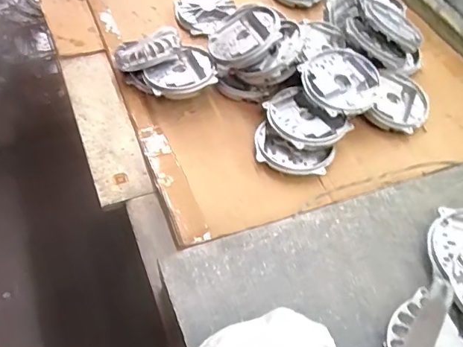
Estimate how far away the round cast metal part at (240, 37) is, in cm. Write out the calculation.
Opposite edges: (272, 9), (220, 66)
Actual span ≈ 11.5 cm
Span in pixels = sqrt((272 - 220)^2 + (66 - 9)^2) = 77 px
Focal length ≈ 430 px
Distance = focal length * actual span / span in pixels = 430 * 11.5 / 77 = 64.2 cm
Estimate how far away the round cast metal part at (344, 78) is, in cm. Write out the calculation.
Opposite edges: (300, 80), (379, 80)
Actual span ≈ 11.1 cm
Span in pixels = 379 - 300 = 79 px
Distance = focal length * actual span / span in pixels = 430 * 11.1 / 79 = 60.4 cm
